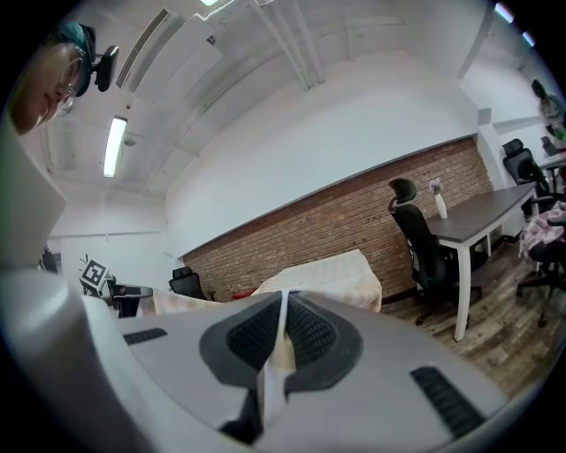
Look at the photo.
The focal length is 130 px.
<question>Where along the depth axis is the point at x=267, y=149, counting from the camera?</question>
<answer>Roughly 59.7 inches from the viewpoint.</answer>
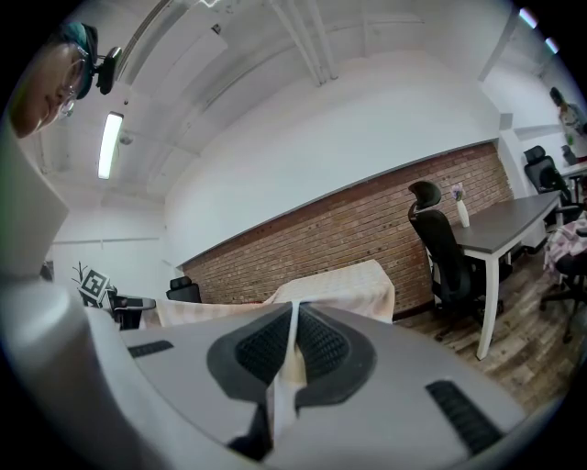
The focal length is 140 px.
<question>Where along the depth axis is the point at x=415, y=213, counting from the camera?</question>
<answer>Roughly 29.3 inches from the viewpoint.</answer>
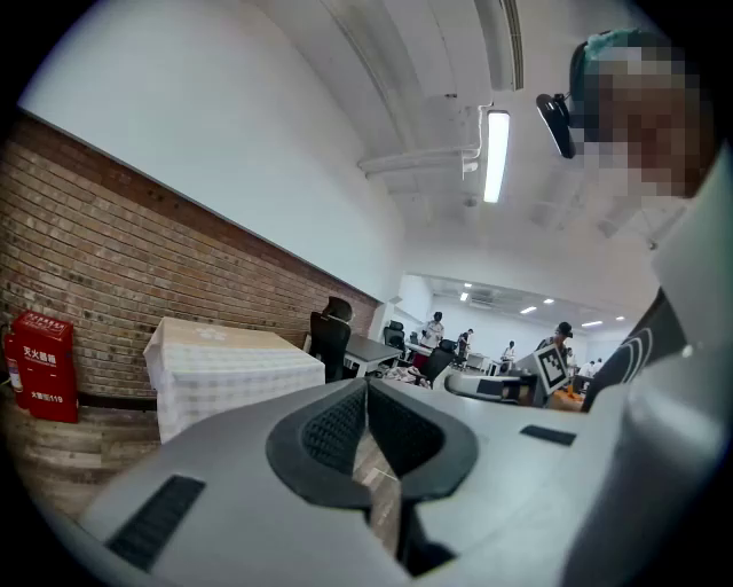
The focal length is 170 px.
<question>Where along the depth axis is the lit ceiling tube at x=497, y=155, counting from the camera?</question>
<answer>Roughly 43.9 inches from the viewpoint.</answer>
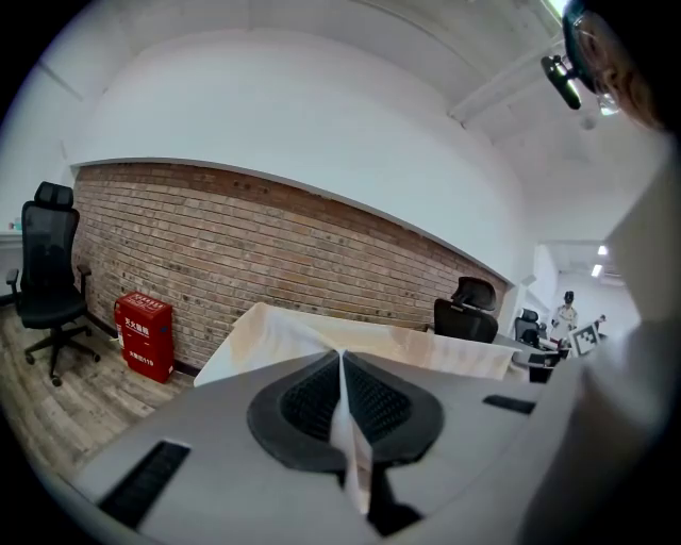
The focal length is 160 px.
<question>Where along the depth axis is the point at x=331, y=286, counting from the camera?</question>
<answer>Roughly 40.6 inches from the viewpoint.</answer>
